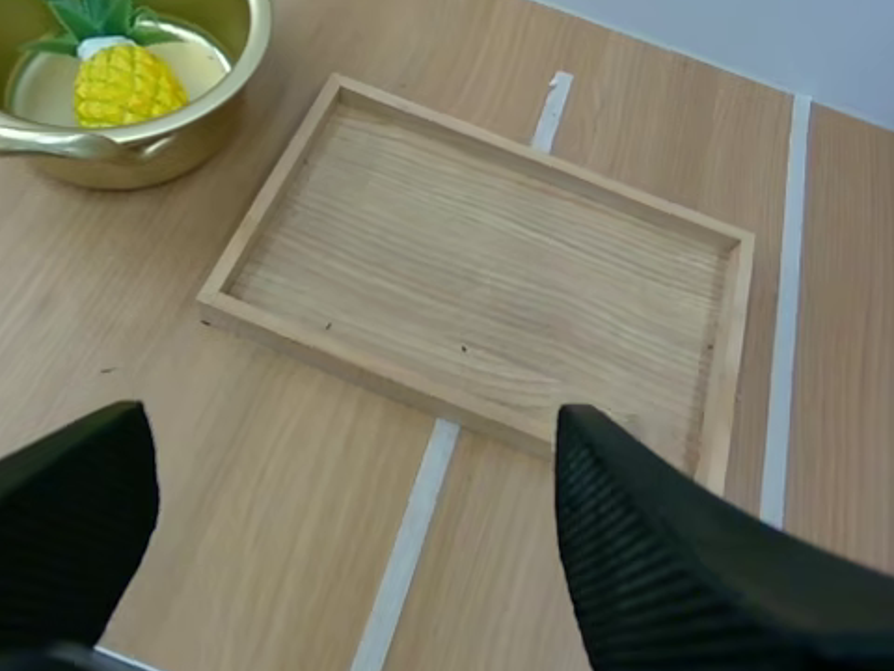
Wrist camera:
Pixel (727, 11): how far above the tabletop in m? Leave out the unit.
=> 0.043
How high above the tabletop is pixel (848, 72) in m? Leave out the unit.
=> 0.031
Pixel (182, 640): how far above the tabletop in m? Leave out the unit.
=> 0.000
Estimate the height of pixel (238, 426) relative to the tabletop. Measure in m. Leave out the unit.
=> 0.000
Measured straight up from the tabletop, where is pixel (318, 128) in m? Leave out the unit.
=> 0.018
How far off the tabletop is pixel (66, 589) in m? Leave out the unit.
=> 0.238
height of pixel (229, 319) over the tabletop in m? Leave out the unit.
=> 0.016
